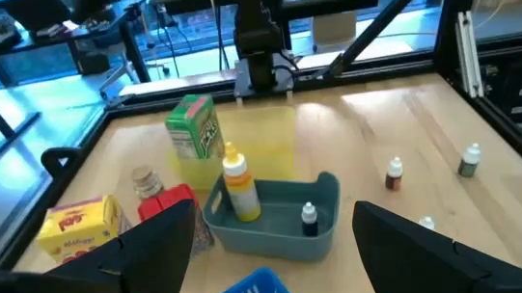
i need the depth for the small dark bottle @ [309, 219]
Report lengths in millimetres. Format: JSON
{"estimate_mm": 366}
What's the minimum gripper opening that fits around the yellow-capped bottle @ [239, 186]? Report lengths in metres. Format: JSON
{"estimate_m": 0.034}
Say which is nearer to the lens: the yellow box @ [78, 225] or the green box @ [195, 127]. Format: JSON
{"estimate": "yellow box"}
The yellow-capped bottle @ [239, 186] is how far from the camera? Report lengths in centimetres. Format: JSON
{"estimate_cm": 38.0}
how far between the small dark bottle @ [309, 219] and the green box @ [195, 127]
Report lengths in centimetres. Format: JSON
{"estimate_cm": 19.5}
